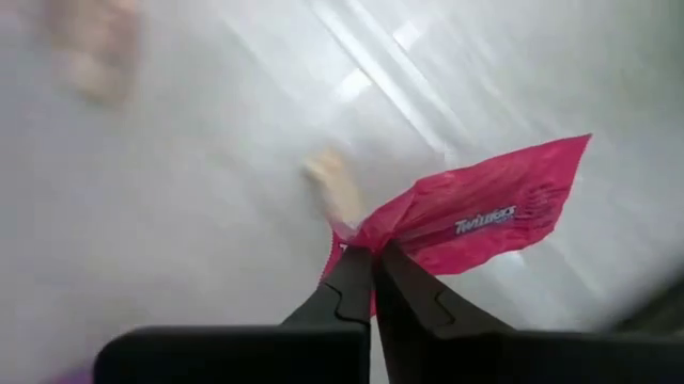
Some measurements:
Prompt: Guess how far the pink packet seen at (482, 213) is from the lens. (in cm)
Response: The depth is 11.1 centimeters.

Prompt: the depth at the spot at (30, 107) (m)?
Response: Depth: 0.253 meters.

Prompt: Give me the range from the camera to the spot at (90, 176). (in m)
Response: It's about 0.255 meters away.

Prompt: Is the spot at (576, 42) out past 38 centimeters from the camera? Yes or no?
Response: No.

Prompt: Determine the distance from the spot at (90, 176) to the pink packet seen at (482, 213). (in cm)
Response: Just about 27.4 centimeters.

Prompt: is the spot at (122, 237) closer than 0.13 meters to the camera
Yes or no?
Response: No.

